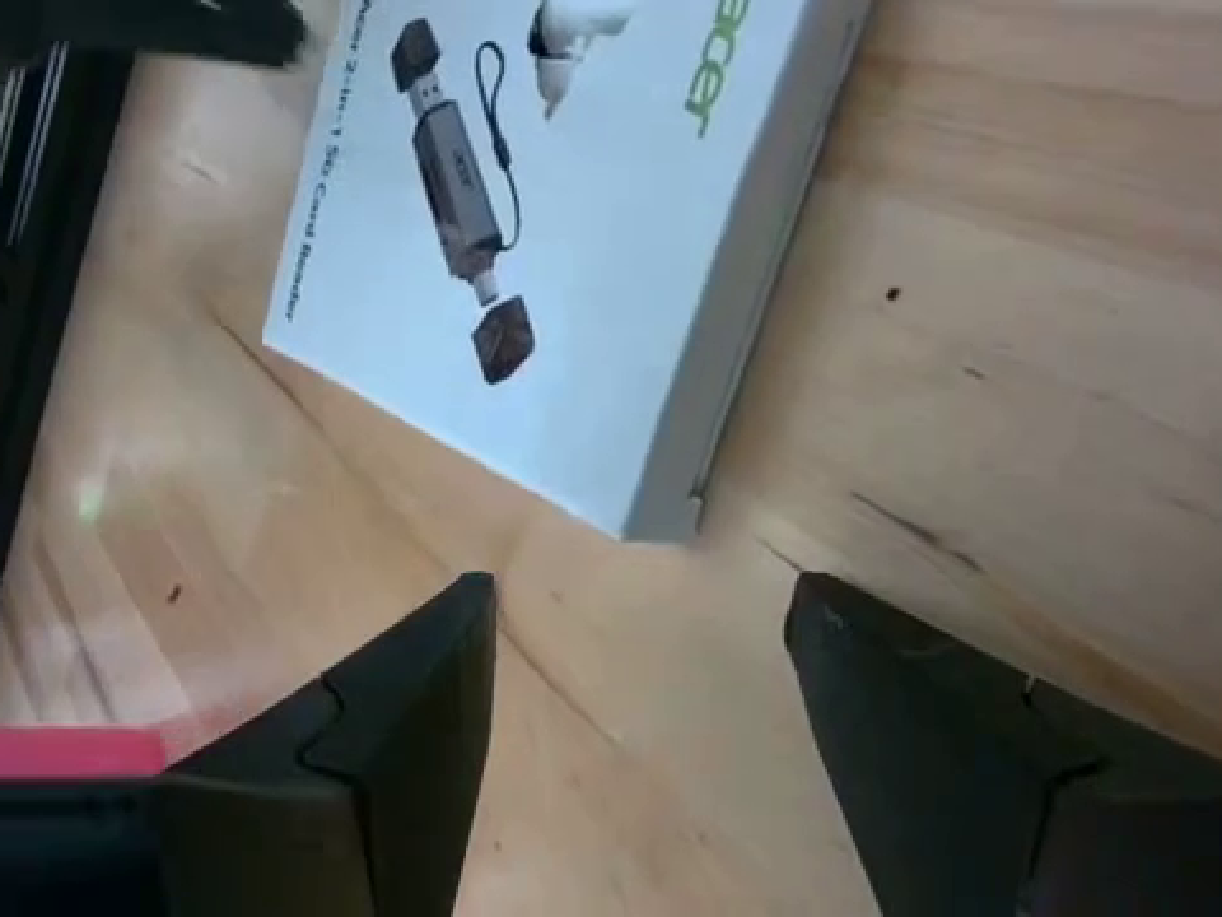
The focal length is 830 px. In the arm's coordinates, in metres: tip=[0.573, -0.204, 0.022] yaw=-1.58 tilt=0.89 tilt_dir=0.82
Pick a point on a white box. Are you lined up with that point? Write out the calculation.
White box: pixel (660, 98)
Going straight down, the gripper lands at: (707, 613)
Gap right in the image ≈ 0.008 m (measured in the arm's xy plane; from this camera angle, the point appears left of the landing spot)
Gap up in the image ≈ 0.069 m
Image right, in the arm's axes = (cos(yaw), sin(yaw)) = (cos(-1.58), sin(-1.58)) = (-0.009, -1.000)
Image up, in the arm's axes = (-sin(yaw), cos(yaw)) = (1.000, -0.009)
Move = gap right × image right + gap up × image up = 0.008 × (-0.009, -1.000) + 0.069 × (1.000, -0.009) = (0.069, -0.009) m
Target = tip + move = (0.573, -0.204) + (0.069, -0.009) = (0.642, -0.213) m
Distance to move = √(0.069² + (-0.009)²) = 0.070 m
Lined up (within 0.02 m)? 0.070 ≥ 0.02, so no
